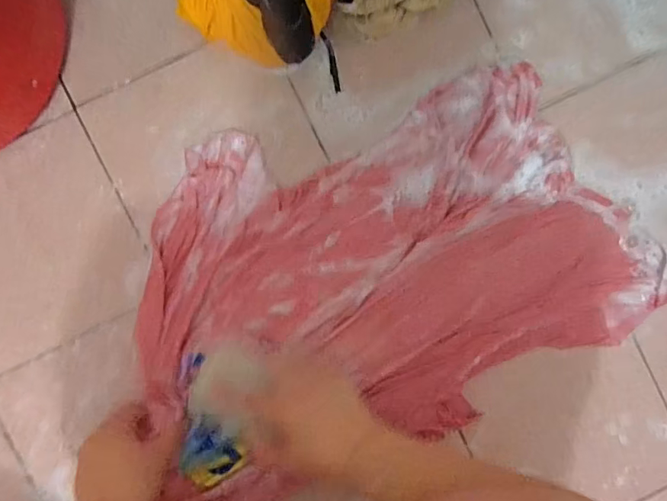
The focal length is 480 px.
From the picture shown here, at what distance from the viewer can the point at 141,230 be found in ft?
1.549

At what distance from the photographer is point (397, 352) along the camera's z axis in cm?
47.6

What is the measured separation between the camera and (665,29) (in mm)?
484

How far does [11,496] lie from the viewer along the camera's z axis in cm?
45.7

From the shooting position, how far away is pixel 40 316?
1.520 feet

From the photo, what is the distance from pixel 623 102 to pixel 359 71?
0.265 metres

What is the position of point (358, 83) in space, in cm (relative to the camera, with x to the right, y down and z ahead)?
(2.5, -16.5, 48.2)

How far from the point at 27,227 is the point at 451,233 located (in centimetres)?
42.1

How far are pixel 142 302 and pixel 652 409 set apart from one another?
52.5 cm

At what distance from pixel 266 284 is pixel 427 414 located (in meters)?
0.203

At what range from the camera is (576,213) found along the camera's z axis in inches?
19.11

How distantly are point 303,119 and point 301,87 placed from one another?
0.103 feet

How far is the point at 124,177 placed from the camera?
0.476 meters

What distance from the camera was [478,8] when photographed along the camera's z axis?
48.8 cm

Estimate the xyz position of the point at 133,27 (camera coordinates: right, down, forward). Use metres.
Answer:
(-0.197, -0.220, 0.479)

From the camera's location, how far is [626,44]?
19.17 inches

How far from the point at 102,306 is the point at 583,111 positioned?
516 mm

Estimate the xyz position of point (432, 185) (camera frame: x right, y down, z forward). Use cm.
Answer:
(9.8, -6.4, 47.9)
